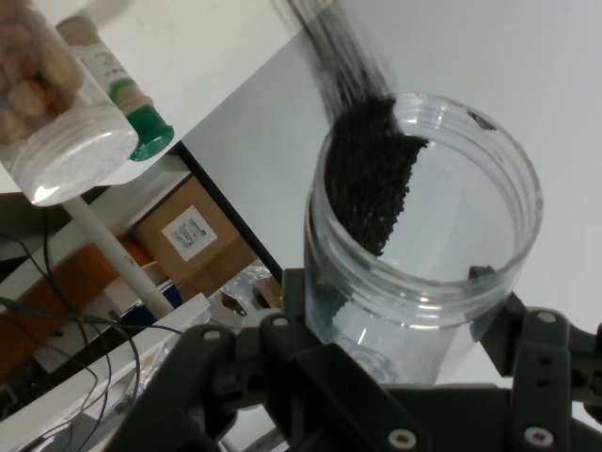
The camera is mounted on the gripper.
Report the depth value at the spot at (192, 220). Estimated at 1311 mm.
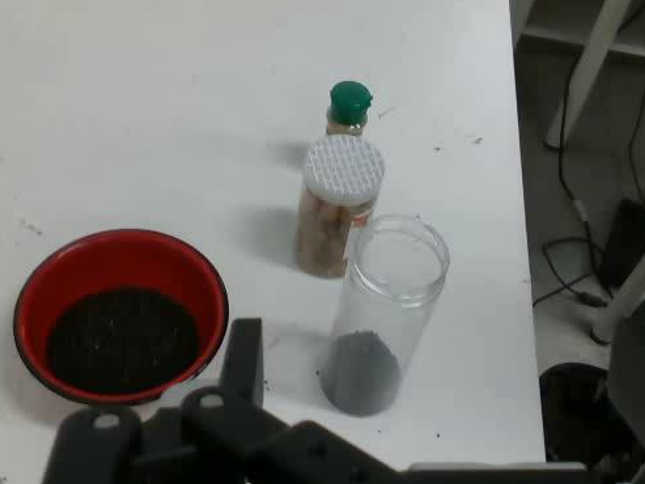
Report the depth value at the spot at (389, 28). Estimated at 924 mm.
